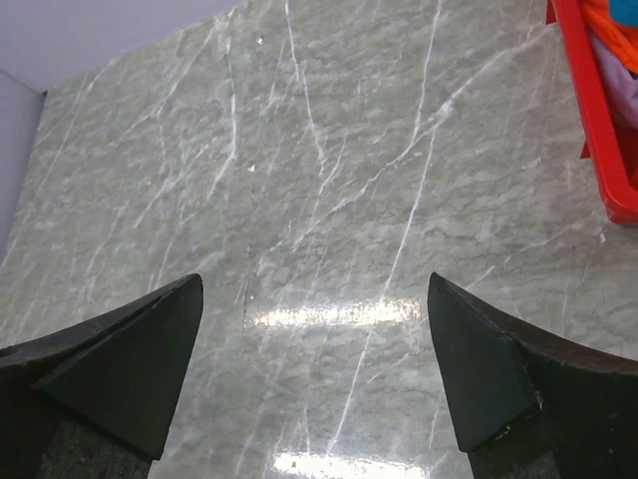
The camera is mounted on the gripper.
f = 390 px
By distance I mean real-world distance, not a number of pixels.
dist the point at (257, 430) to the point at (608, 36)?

44.2 cm.

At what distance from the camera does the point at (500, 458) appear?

8.7 cm.

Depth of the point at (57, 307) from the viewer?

55.9 cm.

